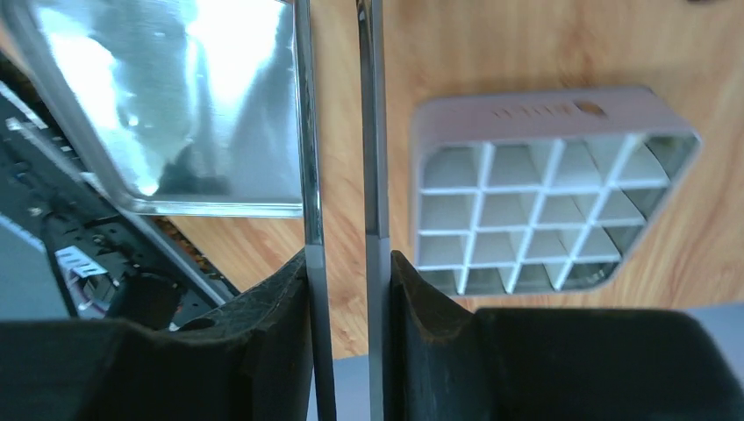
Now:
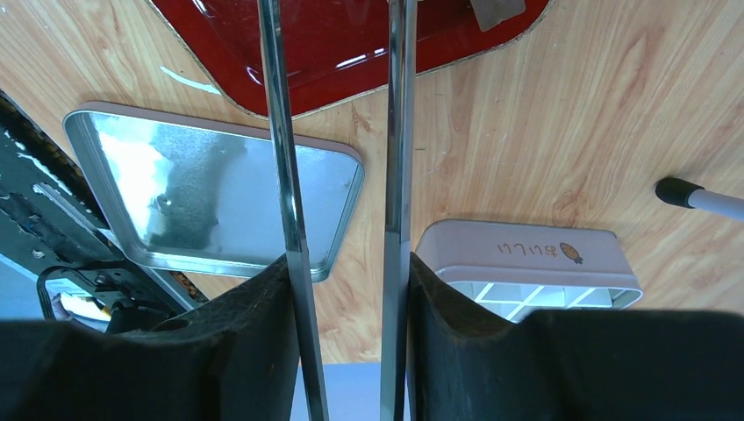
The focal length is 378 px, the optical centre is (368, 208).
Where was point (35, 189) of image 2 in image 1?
[11, 124]
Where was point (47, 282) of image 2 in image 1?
[58, 255]
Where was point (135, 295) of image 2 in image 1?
[137, 259]
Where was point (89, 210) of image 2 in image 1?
[66, 148]
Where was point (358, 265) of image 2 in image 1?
[350, 187]
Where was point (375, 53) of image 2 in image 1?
out of view
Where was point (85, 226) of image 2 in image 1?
[69, 172]
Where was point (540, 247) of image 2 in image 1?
[549, 108]
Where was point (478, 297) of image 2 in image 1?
[483, 182]
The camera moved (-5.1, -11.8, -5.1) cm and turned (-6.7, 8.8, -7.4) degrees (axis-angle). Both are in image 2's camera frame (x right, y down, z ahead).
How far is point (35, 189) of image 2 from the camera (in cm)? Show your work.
Match in image 1: (11, 124)
Lens distortion: small
With the camera's turn undone = (11, 124) rotated by (6.7, -8.8, 7.4) degrees = (-119, -6)
Disparity in y = -6 - 189 = -195 px
Pixels from centre = -6 - 208 = -214 px
Depth = (focal length × move down - pixels from centre × move ahead) / disparity = (378 × (-11.8) - (-214) × (-5.1)) / (-195) = (-4460.4 - 1091.4) / (-195) = -5551.8 / (-195) = 28.5 cm
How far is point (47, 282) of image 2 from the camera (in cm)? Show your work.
Match in image 1: (58, 255)
Lens distortion: small
With the camera's turn undone = (58, 255) rotated by (6.7, -8.8, 7.4) degrees = (-55, 164)
Disparity in y = 164 - 282 = -118 px
Pixels from centre = 164 - 208 = -44 px
Depth = (focal length × move down - pixels from centre × move ahead) / disparity = (378 × (-11.8) - (-44) × (-5.1)) / (-118) = (-4460.4 - 224.4) / (-118) = -4684.8 / (-118) = 39.7 cm
